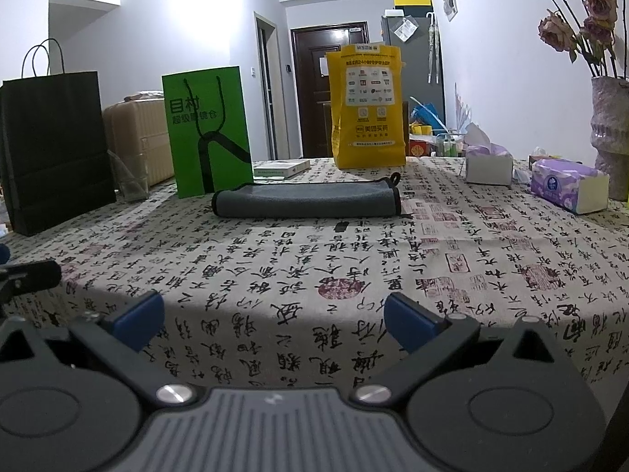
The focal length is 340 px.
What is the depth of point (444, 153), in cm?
206.9
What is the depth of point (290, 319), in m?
0.27
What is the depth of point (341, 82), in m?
0.77
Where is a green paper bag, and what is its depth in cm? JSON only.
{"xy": [205, 101], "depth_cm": 67.9}
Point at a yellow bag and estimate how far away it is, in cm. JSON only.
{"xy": [366, 107], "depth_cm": 75.6}
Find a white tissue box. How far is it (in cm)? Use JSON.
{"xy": [485, 169], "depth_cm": 57.5}
